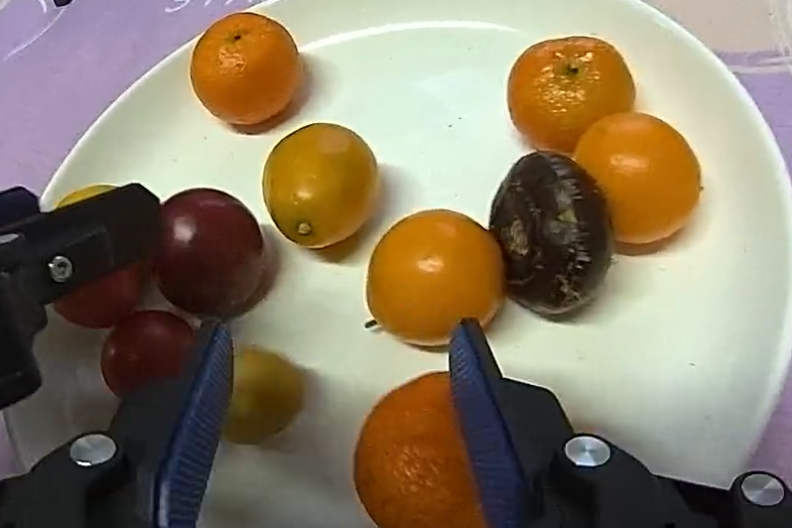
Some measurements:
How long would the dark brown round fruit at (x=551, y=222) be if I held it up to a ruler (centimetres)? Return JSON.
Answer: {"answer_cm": 4.2}
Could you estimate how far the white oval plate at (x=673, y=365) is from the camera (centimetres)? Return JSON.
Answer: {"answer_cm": 14.0}
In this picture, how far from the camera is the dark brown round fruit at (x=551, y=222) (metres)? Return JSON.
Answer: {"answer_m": 0.144}
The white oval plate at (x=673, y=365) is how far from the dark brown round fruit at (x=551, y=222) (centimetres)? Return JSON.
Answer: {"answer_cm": 5.3}
